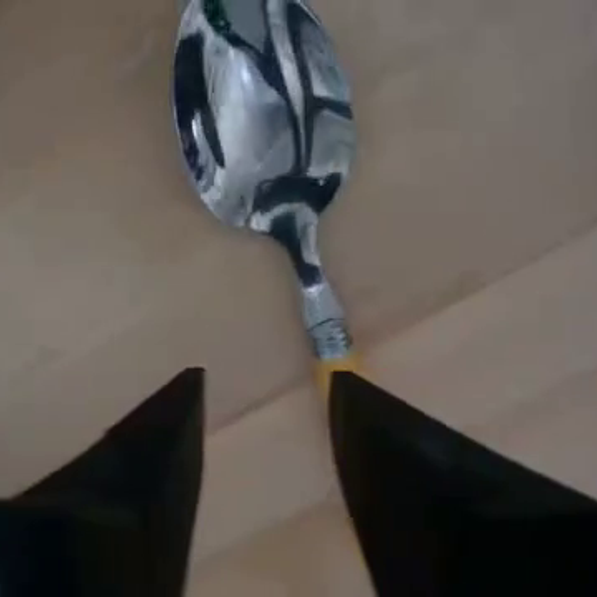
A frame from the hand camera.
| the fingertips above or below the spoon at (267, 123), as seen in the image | below |
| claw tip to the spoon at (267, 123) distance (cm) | 6.7 |
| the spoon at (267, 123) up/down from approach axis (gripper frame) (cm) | 5.2 up |
